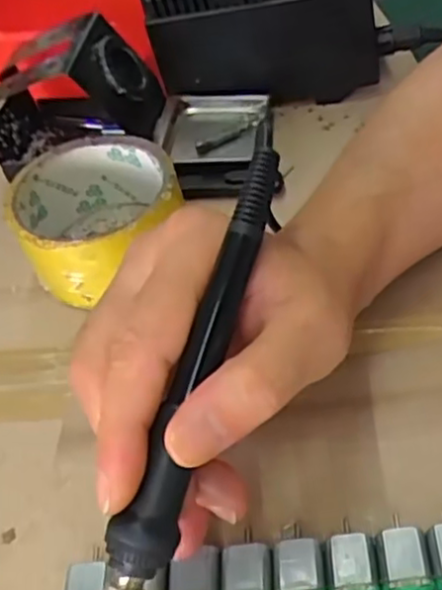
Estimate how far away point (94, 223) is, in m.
0.331
